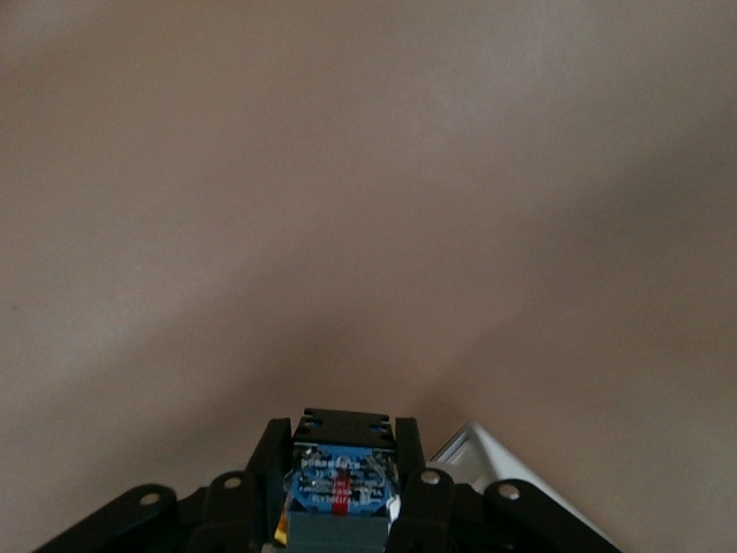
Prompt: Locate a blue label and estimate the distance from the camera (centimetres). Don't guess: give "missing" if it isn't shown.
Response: (342,484), 14.4 cm

